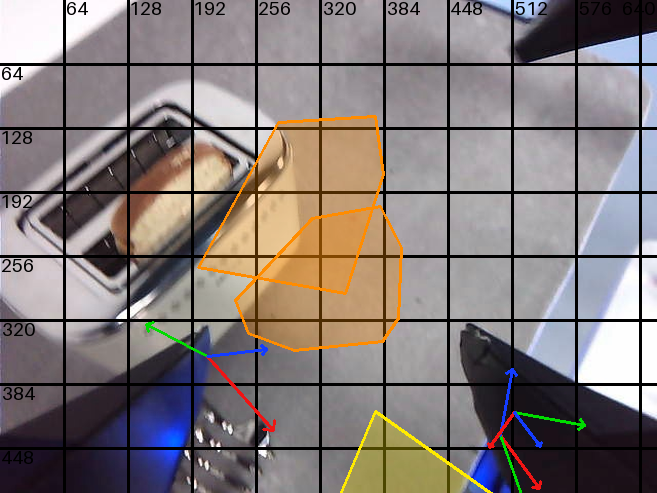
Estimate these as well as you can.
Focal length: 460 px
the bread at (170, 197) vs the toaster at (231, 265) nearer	the bread
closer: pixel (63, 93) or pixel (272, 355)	pixel (272, 355)
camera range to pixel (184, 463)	45.4 cm
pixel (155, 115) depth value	43.5 cm
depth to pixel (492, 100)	68.1 cm
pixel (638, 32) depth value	15.3 cm
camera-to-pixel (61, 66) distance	70.0 cm
